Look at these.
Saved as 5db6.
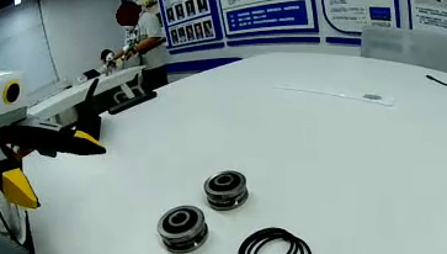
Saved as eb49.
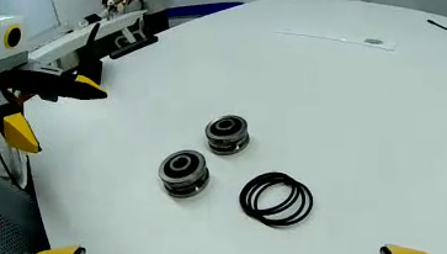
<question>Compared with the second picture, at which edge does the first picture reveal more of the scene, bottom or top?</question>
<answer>Top</answer>
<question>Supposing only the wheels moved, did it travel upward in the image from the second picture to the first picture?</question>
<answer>No</answer>
